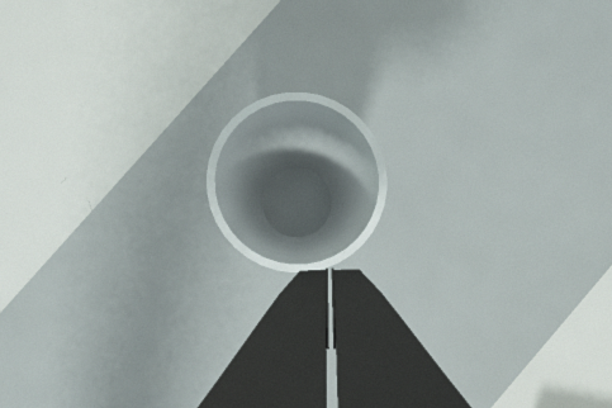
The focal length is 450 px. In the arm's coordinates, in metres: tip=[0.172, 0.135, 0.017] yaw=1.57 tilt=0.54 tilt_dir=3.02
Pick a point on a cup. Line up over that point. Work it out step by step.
Cup: pixel (297, 181)
Spot straight below the gripper: (322, 268)
Gap right in the picture ≈ -0.009 m
Gap up in the picture ≈ 0.044 m
Picture right, in the arm's axes = (cos(yaw), sin(yaw)) = (cos(1.57), sin(1.57)) = (0.001, 1.000)
Picture up, in the arm's axes = (-sin(yaw), cos(yaw)) = (-1.000, 0.001)
Move = gap right × picture right + gap up × picture up = -0.009 × (0.001, 1.000) + 0.044 × (-1.000, 0.001) = (-0.044, -0.009) m
New position = tip + move = (0.172, 0.135) + (-0.044, -0.009) = (0.128, 0.126) m
Length of the move = √((-0.044)² + (-0.009)²) = 0.045 m
Lined up before moving (within 0.02 m)? 0.045 ≥ 0.02, so no
